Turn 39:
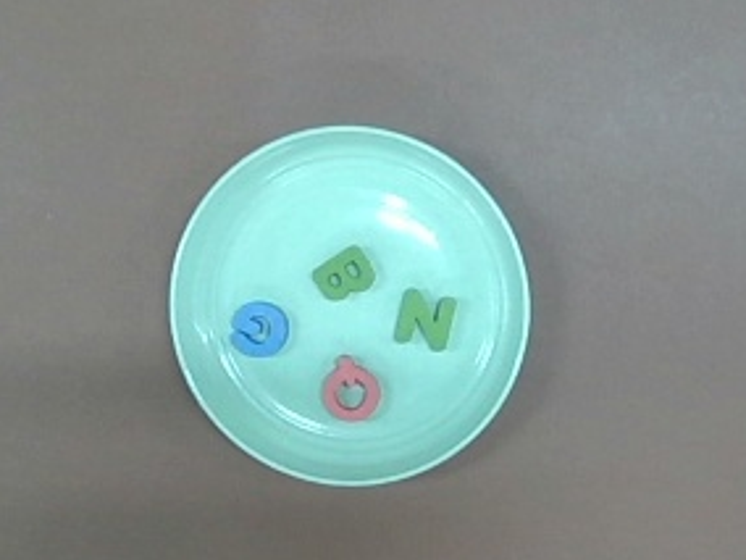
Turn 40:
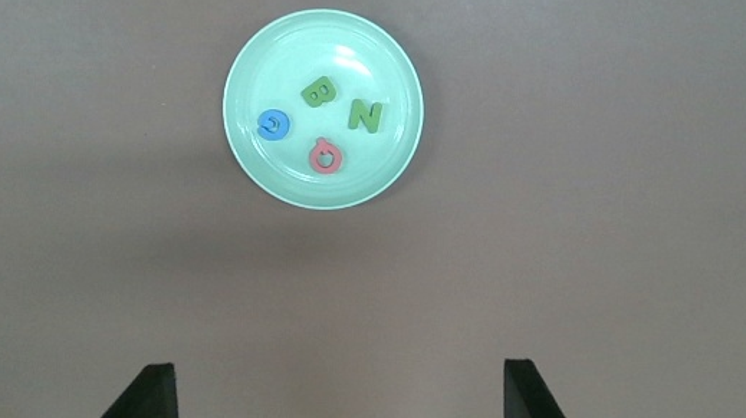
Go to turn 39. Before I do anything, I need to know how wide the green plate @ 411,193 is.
roughly 199 mm
